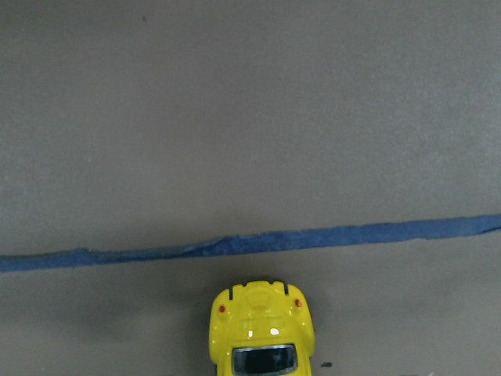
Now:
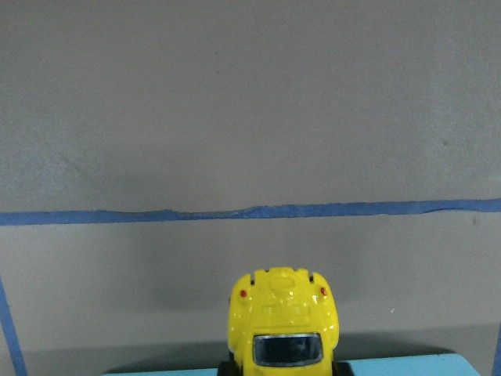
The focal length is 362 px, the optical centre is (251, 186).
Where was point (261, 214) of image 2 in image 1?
[230, 248]
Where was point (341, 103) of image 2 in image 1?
[352, 65]
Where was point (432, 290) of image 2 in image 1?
[486, 342]
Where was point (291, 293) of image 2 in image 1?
moved
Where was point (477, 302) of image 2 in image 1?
out of view
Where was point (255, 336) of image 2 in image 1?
moved
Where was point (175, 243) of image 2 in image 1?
[98, 298]
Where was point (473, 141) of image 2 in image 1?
out of view
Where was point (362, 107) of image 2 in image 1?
[385, 72]
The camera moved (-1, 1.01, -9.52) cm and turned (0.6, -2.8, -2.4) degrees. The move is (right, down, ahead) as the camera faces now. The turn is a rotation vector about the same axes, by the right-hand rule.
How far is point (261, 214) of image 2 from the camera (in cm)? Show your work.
Match in image 1: (230, 248)
Lens distortion: small
With the camera's turn undone = (230, 248) rotated by (-0.6, 2.8, 2.4) degrees = (245, 251)
Disparity in y = 251 - 214 = 37 px
Pixels from centre = 251 - 186 = 65 px
Depth = (focal length × move down - pixels from centre × move ahead) / disparity = (362 × 1.01 - 65 × (-9.52)) / 37 = (365.62 - (-618.8)) / 37 = 984.42 / 37 = 26.6 cm
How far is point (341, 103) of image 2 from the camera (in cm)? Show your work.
Match in image 1: (352, 65)
Lens distortion: small
With the camera's turn undone = (352, 65) rotated by (-0.6, 2.8, 2.4) degrees = (376, 72)
Disparity in x = 376 - 341 = 35 px
Pixels from centre = 376 - 251 = 125 px
Depth = (focal length × move right - pixels from centre × move ahead) / disparity = (362 × (-1) - 125 × (-9.52)) / 35 = (-362 - (-1190)) / 35 = 828 / 35 = 23.7 cm
